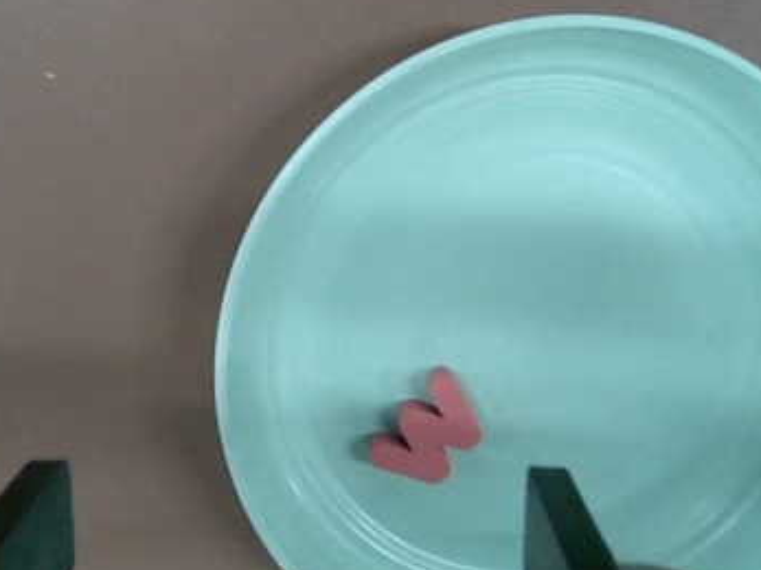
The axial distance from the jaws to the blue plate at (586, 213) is 3.8 inches.
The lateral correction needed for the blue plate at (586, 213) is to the right.
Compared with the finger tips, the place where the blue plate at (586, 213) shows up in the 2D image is higher.
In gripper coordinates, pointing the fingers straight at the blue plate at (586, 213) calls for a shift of 3.1 inches right and 1.6 inches up.
